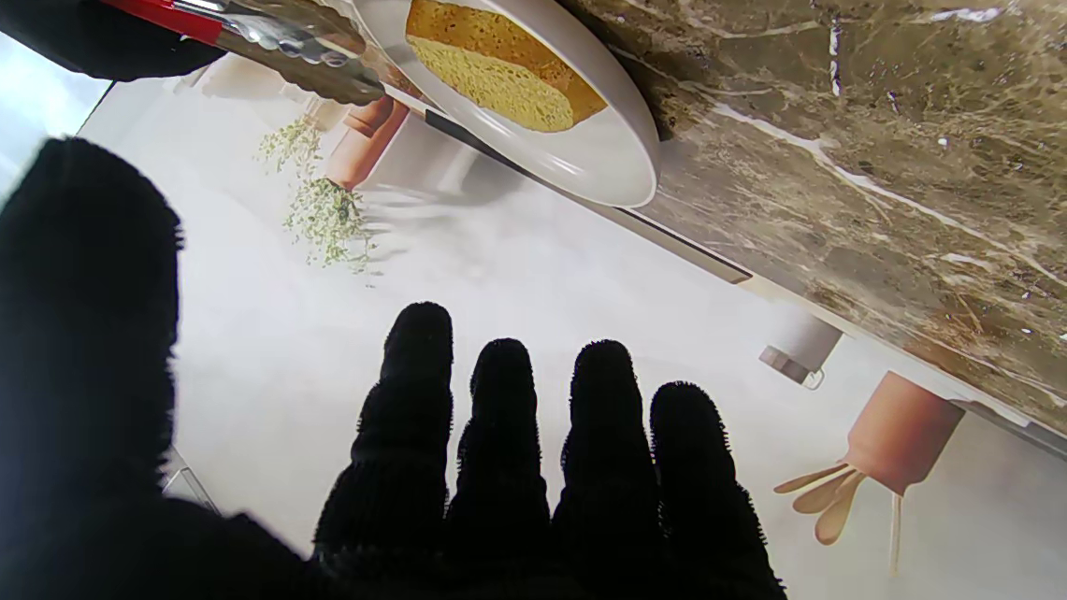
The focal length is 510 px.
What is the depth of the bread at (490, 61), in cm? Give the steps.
Physical size ≈ 13.4 cm
Edges: (411, 3), (576, 123)
Size in the image = √((576 - 411)² + (123 - 3)²) = 204 px
Distance = focal length · physical size / size in the image = 510 · 13.4 / 204 = 33.5 cm
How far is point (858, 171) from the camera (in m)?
0.253
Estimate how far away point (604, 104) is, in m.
0.290
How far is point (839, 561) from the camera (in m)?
0.498
